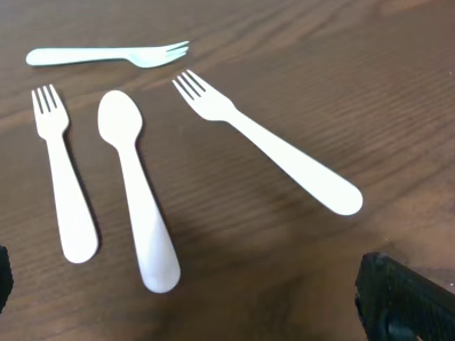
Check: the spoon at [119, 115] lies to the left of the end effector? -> yes
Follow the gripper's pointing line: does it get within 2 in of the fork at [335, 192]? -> no
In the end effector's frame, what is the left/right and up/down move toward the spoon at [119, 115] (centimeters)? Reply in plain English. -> The sideways and vertical offset from the gripper's axis to the spoon at [119, 115] is 5.1 cm left and 3.4 cm down.
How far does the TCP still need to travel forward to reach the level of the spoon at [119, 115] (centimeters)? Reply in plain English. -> The forward distance from the fingertips along the approach axis to the spoon at [119, 115] is 20.8 cm.
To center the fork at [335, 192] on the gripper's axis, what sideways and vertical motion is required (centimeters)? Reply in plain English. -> The sideways and vertical offset from the gripper's axis to the fork at [335, 192] is 9.6 cm right and 5.4 cm down.
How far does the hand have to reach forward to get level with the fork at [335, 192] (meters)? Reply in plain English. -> The along-axis distance from the fingertips to the fork at [335, 192] works out to 0.125 m.
